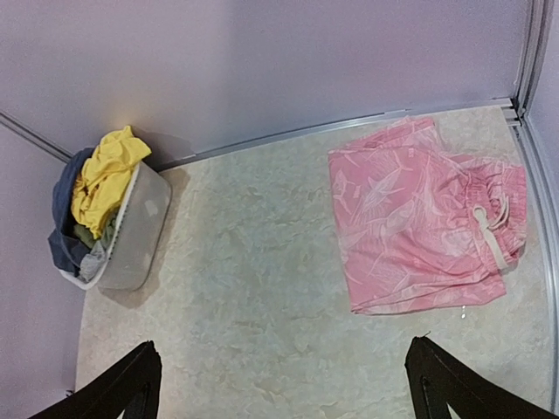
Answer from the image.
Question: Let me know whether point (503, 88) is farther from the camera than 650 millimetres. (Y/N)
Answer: N

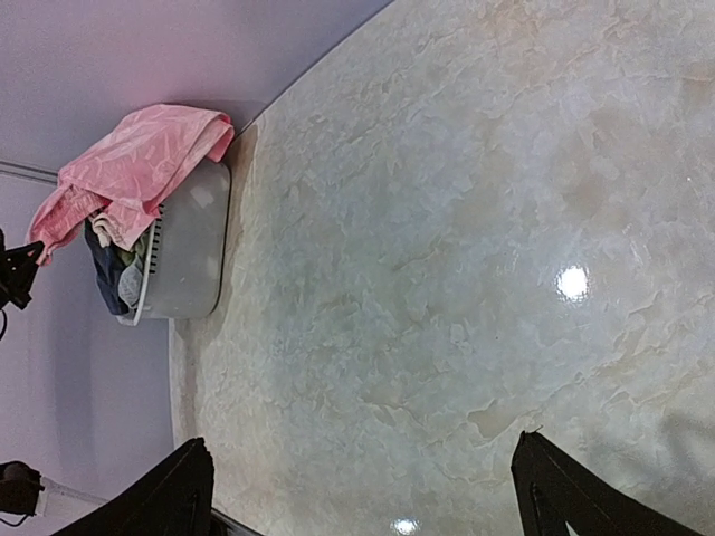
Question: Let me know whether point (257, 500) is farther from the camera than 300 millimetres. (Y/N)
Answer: Y

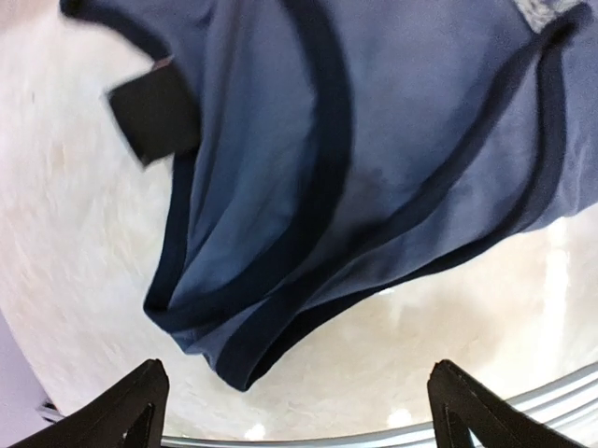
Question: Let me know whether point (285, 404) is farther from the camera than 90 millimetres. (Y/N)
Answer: Y

